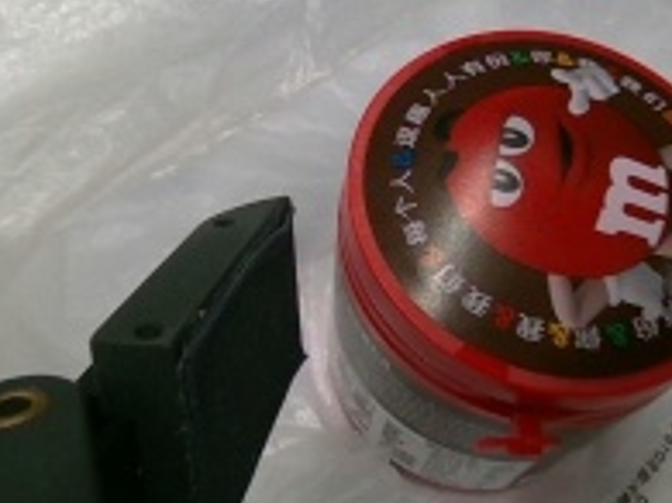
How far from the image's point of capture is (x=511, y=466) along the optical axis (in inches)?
5.17

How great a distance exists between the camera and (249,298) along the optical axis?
8.8 centimetres

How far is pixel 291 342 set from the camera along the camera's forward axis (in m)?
0.102

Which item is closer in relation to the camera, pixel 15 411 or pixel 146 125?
pixel 15 411

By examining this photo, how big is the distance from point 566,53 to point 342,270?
0.056 meters

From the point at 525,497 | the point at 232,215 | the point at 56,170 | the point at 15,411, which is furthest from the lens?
the point at 56,170

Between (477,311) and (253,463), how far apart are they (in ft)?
0.111

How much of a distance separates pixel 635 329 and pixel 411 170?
0.039 m

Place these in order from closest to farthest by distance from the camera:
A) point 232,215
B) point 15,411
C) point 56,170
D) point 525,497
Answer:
point 15,411 < point 232,215 < point 525,497 < point 56,170

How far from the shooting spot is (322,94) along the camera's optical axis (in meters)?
0.202

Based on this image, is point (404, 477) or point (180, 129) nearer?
point (404, 477)

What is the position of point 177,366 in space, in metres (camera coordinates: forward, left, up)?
(0.073, 0.014, -0.011)

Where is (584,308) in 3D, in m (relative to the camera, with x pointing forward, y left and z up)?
(0.098, -0.034, -0.008)

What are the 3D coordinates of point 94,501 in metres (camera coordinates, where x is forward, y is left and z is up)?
(0.061, 0.018, -0.019)

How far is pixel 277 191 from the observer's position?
18.7 cm

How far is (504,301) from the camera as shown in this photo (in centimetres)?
9.9

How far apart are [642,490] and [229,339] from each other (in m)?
0.116

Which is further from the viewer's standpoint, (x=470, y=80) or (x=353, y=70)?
(x=353, y=70)

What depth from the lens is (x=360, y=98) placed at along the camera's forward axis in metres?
0.201

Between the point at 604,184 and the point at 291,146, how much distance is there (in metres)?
0.103

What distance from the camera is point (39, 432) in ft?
0.227

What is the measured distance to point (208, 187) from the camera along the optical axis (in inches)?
7.37

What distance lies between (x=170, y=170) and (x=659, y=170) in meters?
0.121
